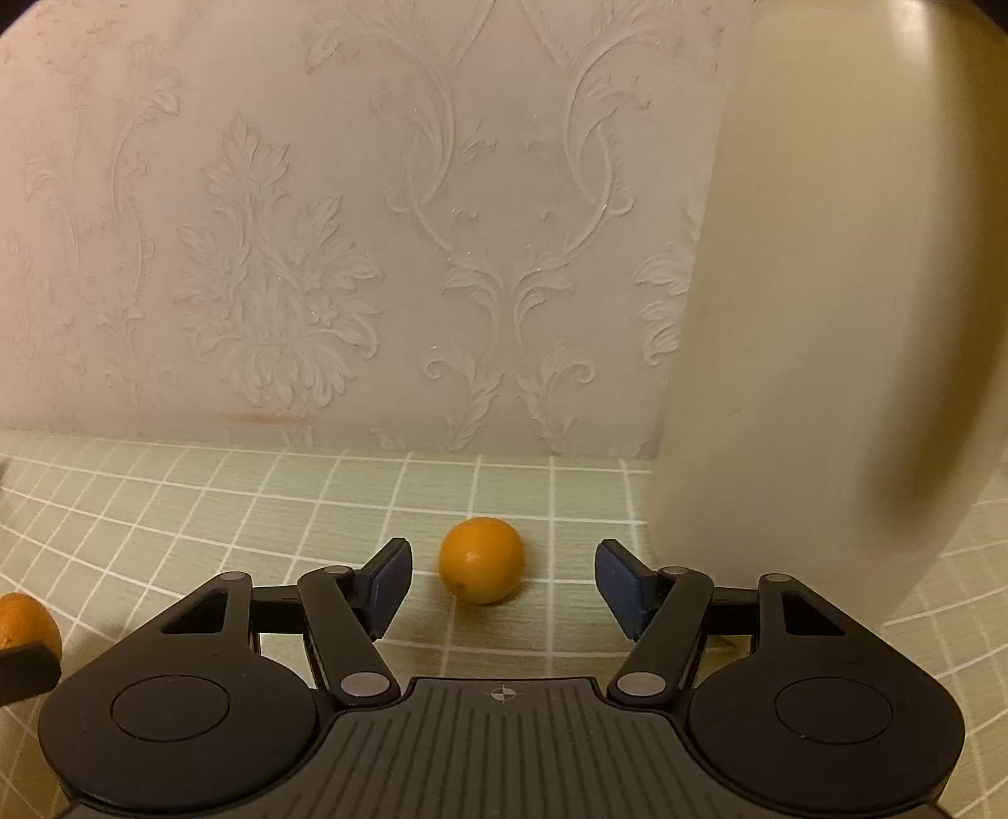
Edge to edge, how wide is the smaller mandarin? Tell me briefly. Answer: 3.3 centimetres
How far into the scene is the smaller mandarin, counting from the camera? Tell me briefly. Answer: Close to 16.0 centimetres.
